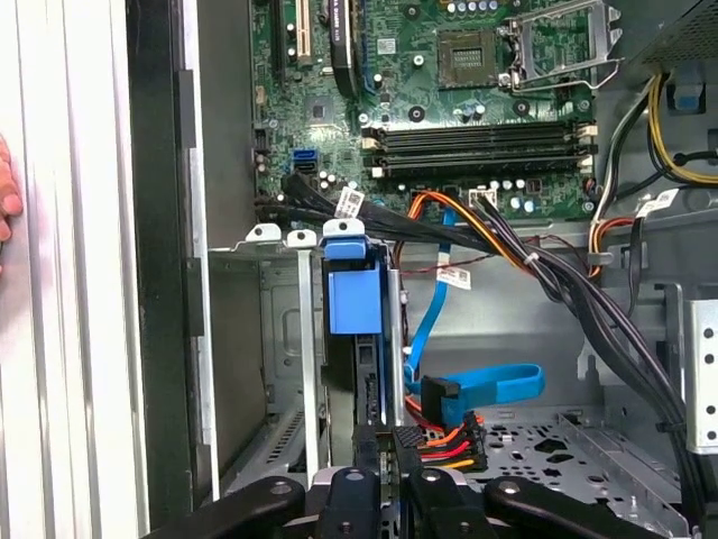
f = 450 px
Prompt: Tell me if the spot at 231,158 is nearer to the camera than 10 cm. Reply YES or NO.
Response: NO.

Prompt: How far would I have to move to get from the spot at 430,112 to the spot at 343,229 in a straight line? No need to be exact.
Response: 18 cm.

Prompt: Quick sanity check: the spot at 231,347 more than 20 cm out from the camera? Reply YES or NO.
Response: YES.

